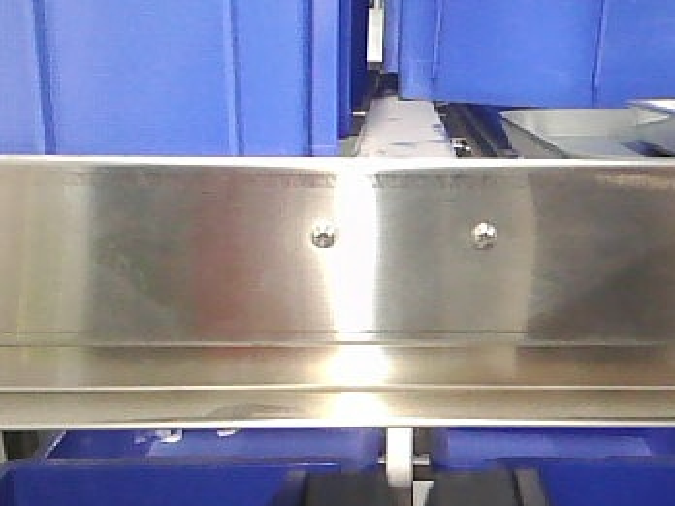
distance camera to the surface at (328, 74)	37.1 cm
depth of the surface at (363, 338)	33.2 cm
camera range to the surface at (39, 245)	32.2 cm
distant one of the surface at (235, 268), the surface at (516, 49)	The surface at (516, 49)
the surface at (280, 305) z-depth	32.9 cm
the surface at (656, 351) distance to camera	32.4 cm
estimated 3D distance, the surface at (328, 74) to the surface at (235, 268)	9.2 cm
